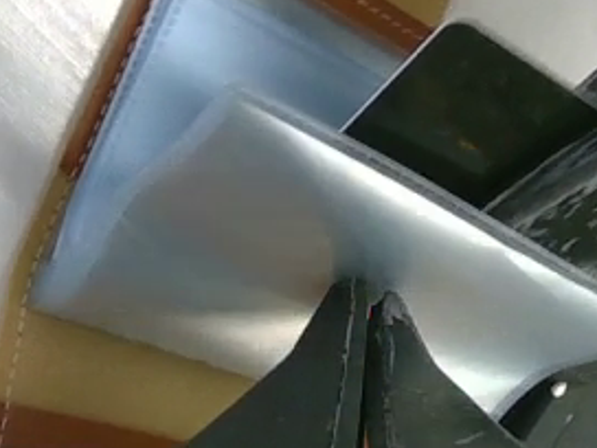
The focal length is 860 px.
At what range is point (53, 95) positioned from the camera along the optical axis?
0.15m

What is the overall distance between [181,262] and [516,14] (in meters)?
0.10

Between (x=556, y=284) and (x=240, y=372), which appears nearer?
(x=556, y=284)

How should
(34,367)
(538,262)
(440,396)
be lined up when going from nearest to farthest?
1. (440,396)
2. (538,262)
3. (34,367)

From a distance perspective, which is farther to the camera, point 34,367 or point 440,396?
point 34,367

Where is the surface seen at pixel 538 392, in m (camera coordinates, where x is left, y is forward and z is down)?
(-0.060, 0.210, 0.042)

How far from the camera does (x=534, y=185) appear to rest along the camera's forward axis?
0.13m

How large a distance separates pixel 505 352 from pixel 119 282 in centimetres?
6.9

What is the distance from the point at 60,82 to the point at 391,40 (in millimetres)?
67

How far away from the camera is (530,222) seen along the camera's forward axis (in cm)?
12.8

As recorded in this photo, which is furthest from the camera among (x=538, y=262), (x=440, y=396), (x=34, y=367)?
(x=34, y=367)

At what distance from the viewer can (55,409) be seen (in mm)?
152

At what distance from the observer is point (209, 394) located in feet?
0.53

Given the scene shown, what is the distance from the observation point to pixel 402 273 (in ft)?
0.45

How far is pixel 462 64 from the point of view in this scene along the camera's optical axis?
0.370 ft

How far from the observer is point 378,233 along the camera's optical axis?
13.0cm

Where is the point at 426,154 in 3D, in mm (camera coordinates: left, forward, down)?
(-19, 126, -10)

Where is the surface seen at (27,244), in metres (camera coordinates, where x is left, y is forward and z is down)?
(0.047, 0.152, 0.004)

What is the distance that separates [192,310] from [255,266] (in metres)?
0.02

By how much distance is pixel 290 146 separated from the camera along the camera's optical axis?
0.393 feet

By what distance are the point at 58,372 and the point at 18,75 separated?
0.05 metres

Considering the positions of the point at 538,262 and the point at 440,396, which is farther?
the point at 538,262

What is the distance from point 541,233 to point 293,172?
0.04m
